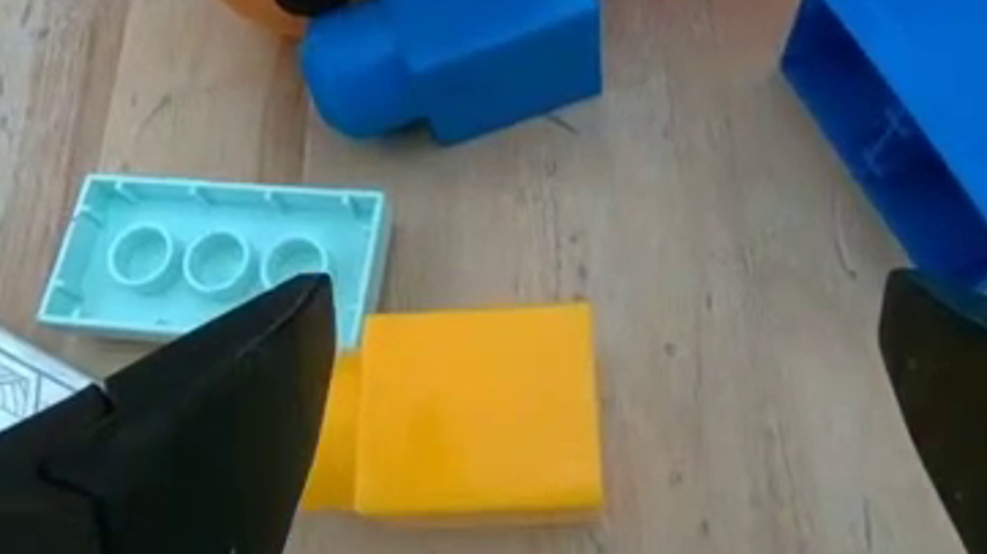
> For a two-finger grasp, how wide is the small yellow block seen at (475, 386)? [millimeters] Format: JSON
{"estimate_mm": 37}
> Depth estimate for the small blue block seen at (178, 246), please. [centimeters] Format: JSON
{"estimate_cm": 17.5}
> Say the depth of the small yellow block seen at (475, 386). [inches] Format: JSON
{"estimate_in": 5.4}
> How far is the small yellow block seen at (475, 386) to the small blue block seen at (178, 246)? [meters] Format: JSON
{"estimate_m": 0.074}
